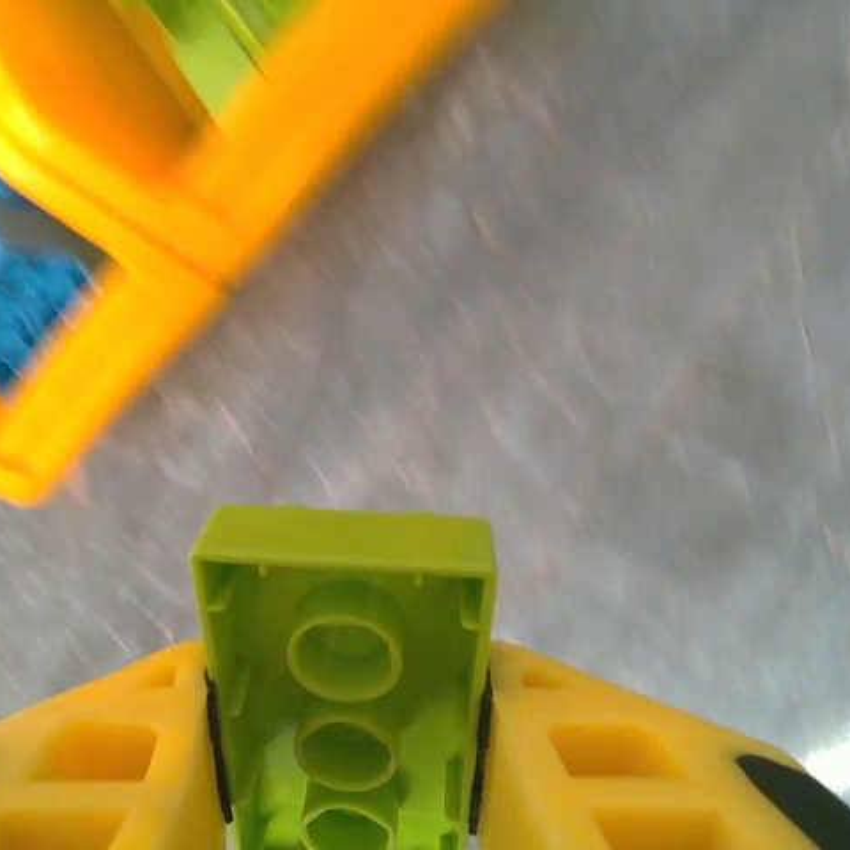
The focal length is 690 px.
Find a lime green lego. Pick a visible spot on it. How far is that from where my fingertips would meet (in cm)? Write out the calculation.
Where the fingertips would meet: at (358, 679), depth ~ 9.3 cm
Lime green lego: at (346, 620), depth ~ 7.6 cm
Ahead = object depth - fingertip depth = 7.6 - 9.3 = -1.7 cm
Right of the fingertips ~ -0.1 cm
Down from the fingertips ~ -1.3 cm
Distance = sqrt(ahead**2 + right**2 + down**2) = sqrt((-1.7)**2 + (-0.1)**2 + (-1.3)**2) = 2.1 cm
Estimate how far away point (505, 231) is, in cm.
19.3
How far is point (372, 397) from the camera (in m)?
0.22
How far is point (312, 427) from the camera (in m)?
0.23
